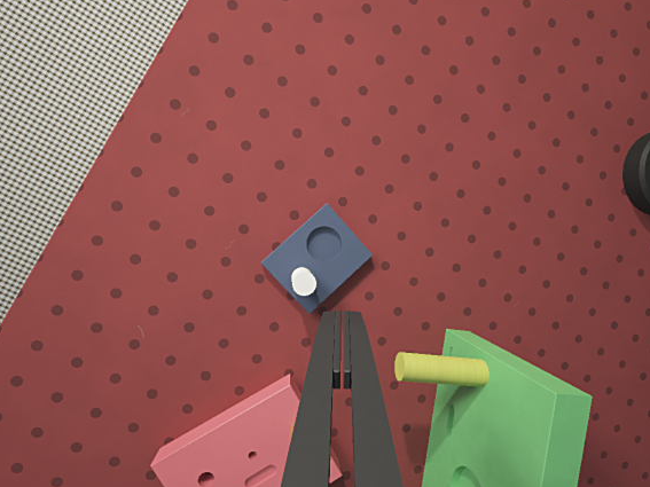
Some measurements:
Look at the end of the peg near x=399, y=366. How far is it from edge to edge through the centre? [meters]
0.02
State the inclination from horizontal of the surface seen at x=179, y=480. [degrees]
0
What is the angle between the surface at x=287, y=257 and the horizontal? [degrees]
0
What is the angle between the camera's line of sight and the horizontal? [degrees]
83
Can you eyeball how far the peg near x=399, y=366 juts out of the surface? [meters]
0.07
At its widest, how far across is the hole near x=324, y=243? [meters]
0.03
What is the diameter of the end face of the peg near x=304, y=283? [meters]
0.02
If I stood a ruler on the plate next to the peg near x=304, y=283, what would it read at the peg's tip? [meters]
0.04
